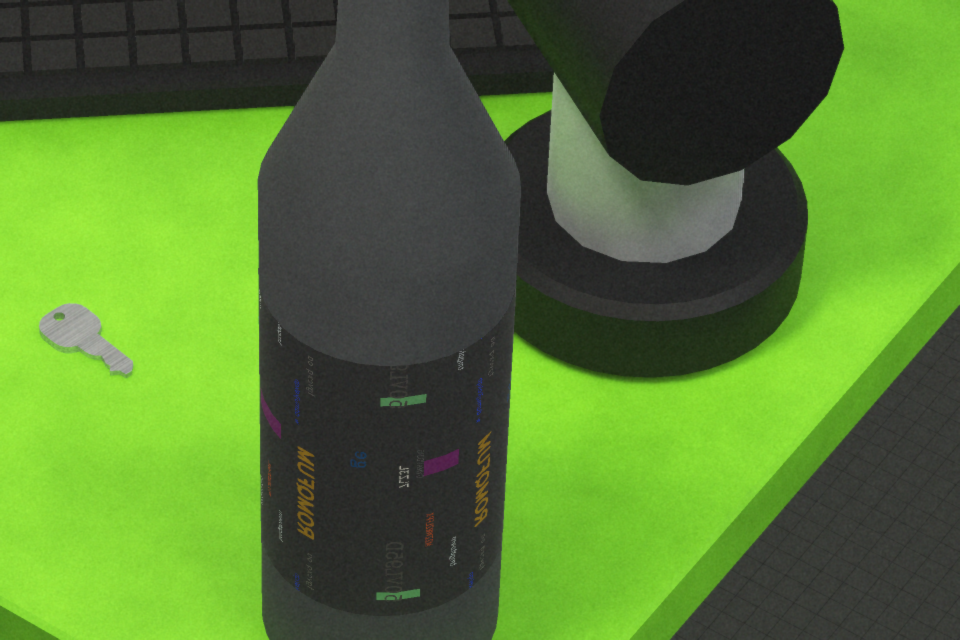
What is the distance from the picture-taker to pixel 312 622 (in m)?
1.242

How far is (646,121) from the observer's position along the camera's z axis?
4.195 feet

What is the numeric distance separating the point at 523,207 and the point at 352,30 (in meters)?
0.278

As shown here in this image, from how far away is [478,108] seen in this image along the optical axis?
1.132 metres

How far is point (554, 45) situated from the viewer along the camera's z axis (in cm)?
129.0

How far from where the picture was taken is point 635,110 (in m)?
1.273

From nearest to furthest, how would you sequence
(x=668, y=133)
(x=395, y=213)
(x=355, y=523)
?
1. (x=395, y=213)
2. (x=355, y=523)
3. (x=668, y=133)

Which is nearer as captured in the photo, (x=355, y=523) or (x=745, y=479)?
(x=355, y=523)

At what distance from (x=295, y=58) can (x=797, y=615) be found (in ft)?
3.501

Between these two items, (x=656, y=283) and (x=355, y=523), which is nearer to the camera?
(x=355, y=523)

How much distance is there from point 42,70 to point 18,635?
0.797 ft

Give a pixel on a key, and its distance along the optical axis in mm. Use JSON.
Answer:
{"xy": [82, 337], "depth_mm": 1363}

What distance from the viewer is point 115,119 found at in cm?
144.6

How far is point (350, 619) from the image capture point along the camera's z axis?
1.233 metres

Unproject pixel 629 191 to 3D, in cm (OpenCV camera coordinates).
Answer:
(5.0, -4.3, 132.9)

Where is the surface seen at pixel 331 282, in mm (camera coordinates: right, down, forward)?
(-42, -11, 1134)

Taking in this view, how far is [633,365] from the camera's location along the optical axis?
135.3cm

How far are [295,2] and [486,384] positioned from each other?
0.327 m
